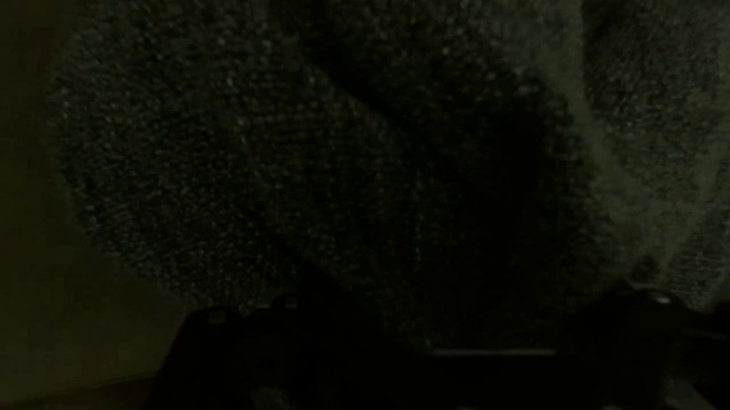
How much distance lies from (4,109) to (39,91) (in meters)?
0.020

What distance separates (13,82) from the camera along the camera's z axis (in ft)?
0.722

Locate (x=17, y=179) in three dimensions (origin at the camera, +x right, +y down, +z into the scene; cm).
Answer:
(-18.8, -1.5, 22.6)

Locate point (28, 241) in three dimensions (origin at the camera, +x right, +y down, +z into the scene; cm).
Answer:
(-18.7, 1.9, 23.2)

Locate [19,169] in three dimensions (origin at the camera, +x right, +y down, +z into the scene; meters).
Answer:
(-0.187, -0.020, 0.226)

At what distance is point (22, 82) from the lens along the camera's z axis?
221mm

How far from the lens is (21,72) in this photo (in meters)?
0.219

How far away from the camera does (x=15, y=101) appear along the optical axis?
22.2 centimetres

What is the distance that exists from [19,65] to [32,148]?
0.142 ft

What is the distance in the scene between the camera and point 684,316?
4.31 inches

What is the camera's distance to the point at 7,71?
21.8 centimetres

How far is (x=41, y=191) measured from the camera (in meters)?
0.229

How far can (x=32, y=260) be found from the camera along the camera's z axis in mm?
235

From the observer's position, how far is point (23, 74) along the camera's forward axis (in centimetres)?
22.0

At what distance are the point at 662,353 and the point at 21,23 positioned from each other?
29.8cm

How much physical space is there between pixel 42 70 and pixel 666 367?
28.8 cm
